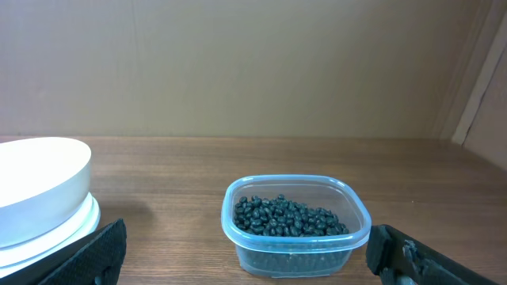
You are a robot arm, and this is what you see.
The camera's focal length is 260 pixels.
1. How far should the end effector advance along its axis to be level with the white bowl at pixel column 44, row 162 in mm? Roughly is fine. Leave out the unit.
244
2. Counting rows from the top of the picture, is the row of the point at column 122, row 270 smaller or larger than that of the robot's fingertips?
larger
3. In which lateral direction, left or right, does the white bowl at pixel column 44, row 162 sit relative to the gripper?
left
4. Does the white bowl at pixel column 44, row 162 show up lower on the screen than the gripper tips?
no
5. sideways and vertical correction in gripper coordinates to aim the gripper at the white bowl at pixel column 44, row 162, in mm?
left: 296, down: 106
